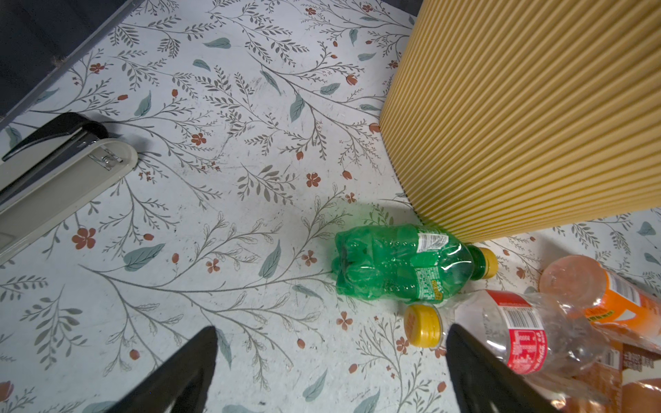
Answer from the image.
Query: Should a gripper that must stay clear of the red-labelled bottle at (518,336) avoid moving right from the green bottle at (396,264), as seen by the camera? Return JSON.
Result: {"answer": "yes"}
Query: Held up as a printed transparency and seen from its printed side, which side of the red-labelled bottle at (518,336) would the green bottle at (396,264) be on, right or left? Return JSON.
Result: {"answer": "left"}
